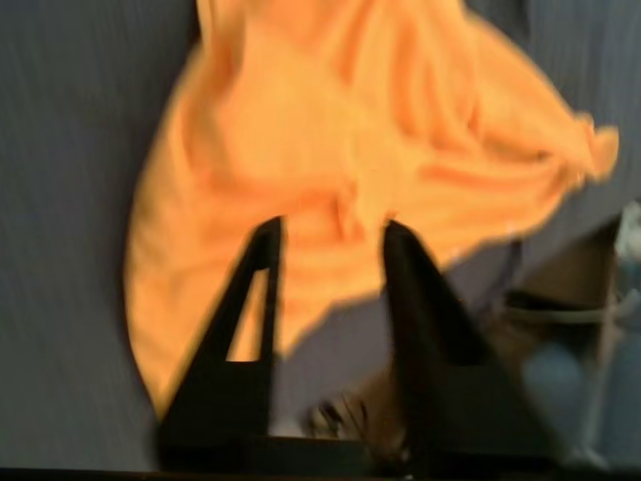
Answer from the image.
The camera depth at the spot at pixel (218,268) is twenty-two centimetres.
In this image, the depth of the spot at pixel (311,212) is roughly twenty-four centimetres.
The estimated depth of the spot at pixel (614,389) from the camera is one hundred eight centimetres.
